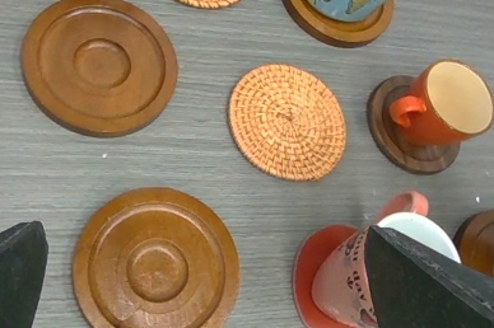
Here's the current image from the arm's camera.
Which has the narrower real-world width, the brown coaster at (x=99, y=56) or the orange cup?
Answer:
orange cup
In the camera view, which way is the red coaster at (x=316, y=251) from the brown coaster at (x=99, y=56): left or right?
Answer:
right
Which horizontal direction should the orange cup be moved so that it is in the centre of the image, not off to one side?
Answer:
left
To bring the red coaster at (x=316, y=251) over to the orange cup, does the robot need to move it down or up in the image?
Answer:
up
